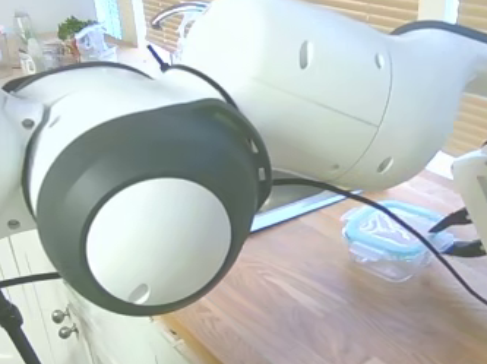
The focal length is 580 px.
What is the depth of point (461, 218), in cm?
75.3
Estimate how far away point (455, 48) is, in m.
0.409
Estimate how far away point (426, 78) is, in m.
0.357
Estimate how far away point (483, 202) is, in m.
0.702
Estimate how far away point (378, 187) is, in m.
0.370
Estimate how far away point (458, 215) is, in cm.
75.5
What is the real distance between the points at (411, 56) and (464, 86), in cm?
5.8
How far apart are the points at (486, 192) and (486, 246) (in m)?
0.075
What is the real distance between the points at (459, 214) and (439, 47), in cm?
38.4
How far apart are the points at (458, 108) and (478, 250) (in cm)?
40.0
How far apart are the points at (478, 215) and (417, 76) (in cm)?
39.7
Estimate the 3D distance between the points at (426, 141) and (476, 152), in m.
0.351
